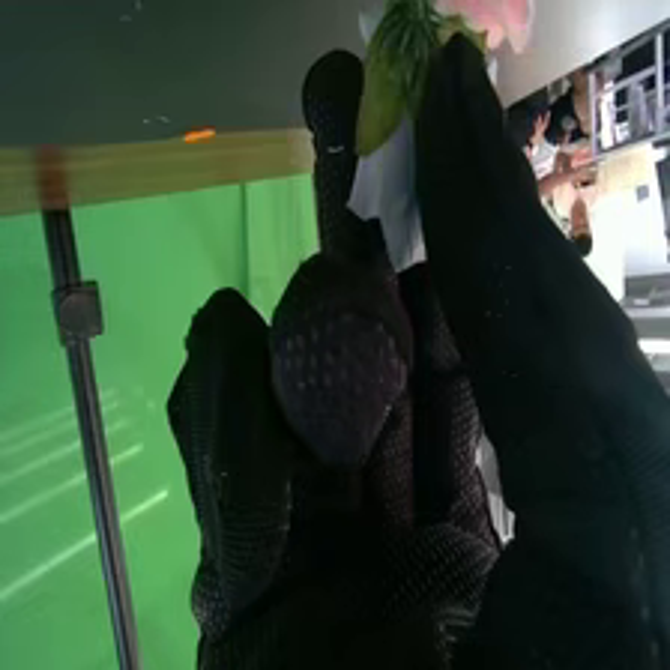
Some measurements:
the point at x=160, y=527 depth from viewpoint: 41.0 inches
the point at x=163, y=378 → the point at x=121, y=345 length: 5.0 inches
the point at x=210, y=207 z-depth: 46.2 inches
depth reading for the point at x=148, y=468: 40.2 inches
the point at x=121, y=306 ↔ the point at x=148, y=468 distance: 11.2 inches
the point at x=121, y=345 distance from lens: 38.6 inches
